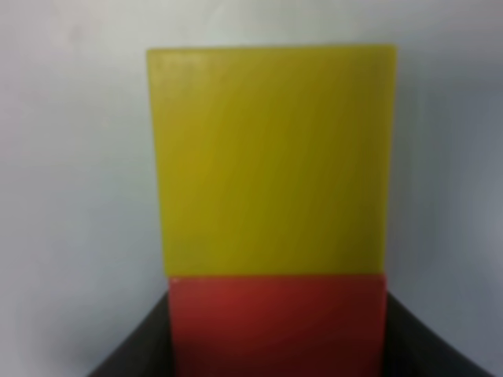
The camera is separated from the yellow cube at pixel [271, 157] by 9.6 cm.
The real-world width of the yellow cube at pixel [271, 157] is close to 4.7 cm.
